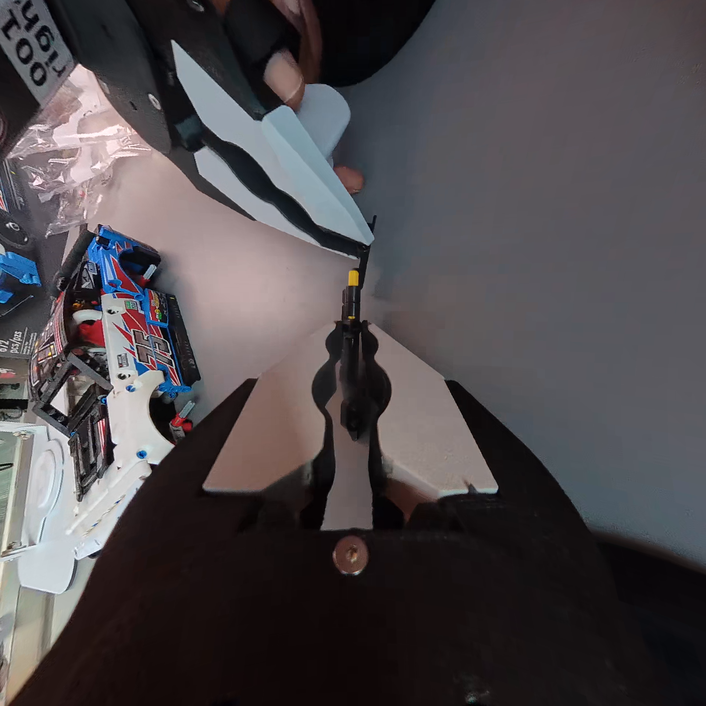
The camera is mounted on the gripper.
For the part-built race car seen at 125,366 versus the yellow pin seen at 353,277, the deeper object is the part-built race car.
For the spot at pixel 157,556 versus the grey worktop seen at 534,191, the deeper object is the grey worktop seen at 534,191.
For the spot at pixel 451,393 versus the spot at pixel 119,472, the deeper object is the spot at pixel 119,472.
